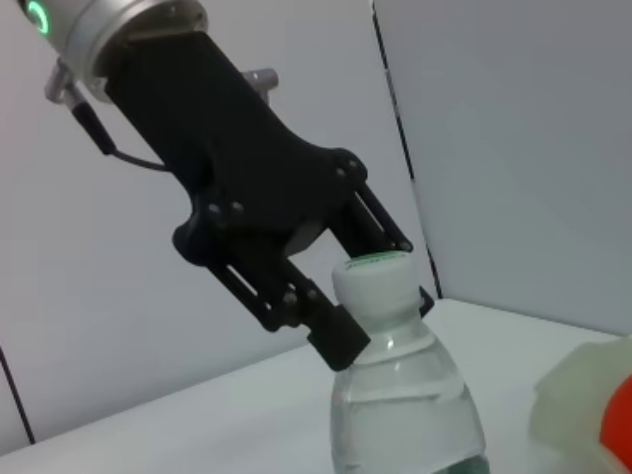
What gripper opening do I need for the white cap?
About 31 mm across.

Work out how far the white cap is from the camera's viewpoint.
The camera is 380 mm from the white cap.

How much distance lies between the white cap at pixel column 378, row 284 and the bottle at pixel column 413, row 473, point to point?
Somewhere around 71 mm.

